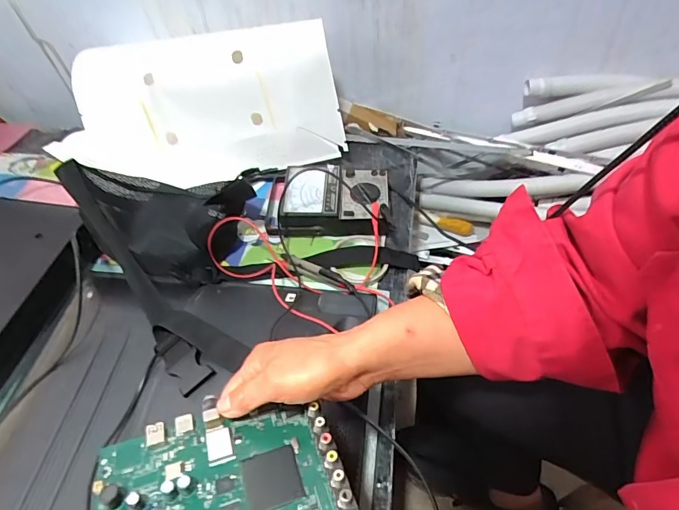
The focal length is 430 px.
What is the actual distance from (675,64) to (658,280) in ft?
2.137

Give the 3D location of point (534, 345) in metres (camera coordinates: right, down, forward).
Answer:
(0.146, 0.068, 0.320)

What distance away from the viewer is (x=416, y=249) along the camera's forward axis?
84.7cm

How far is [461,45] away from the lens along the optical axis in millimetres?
781

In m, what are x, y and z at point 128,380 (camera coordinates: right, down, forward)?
(-0.234, 0.139, 0.475)

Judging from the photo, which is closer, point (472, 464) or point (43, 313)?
point (43, 313)

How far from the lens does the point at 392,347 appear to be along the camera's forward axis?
0.327m

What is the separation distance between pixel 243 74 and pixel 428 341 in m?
0.497

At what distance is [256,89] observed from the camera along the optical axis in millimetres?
645

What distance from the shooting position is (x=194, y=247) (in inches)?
23.08

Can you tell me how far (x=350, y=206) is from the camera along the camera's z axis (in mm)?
632

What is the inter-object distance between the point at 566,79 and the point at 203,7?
0.645m

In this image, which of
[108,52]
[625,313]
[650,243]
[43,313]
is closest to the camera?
[650,243]

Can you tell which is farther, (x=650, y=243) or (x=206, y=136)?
(x=206, y=136)

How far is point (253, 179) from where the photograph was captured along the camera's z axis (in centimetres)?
71.7

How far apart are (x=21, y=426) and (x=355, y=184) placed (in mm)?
511

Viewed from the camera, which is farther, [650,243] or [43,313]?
[43,313]

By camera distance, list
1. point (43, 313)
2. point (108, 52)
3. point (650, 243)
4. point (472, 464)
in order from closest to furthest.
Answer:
1. point (650, 243)
2. point (43, 313)
3. point (472, 464)
4. point (108, 52)

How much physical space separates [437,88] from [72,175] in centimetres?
64.6

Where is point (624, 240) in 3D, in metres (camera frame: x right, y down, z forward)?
(0.193, -0.009, 0.290)

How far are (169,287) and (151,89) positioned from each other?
11.96 inches

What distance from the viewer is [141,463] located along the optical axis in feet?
1.040

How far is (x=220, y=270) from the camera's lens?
0.595 m
